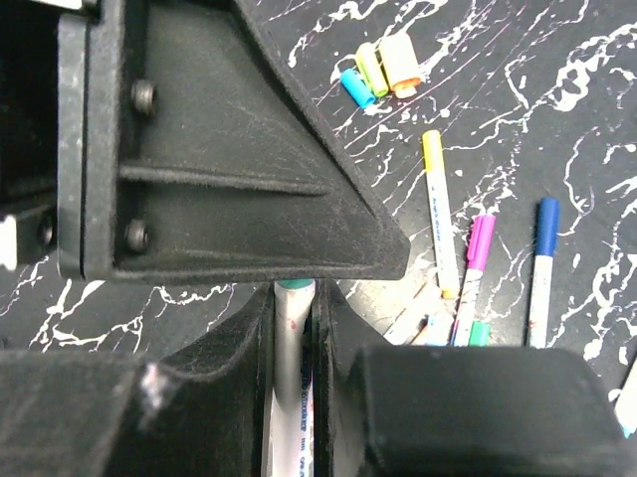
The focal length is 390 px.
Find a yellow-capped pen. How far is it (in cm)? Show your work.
Pixel: (432, 144)
Edges: (430, 130), (450, 298)
Size in pixels = √((450 - 430)² + (298 - 130)²) = 169 px
Physical size ≈ 12.2 cm
Distance from the camera = focal length × physical size / size in pixels = 390 × 12.2 / 169 = 28.2 cm
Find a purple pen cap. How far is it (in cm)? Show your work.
Pixel: (483, 223)
Edges: (474, 269), (486, 214)
Size in pixels = √((486 - 474)² + (269 - 214)²) = 56 px
Physical size ≈ 3.9 cm
Distance from the camera = focal length × physical size / size in pixels = 390 × 3.9 / 56 = 27.2 cm
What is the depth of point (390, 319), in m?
0.277
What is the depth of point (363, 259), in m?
0.112
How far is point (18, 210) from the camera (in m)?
0.069
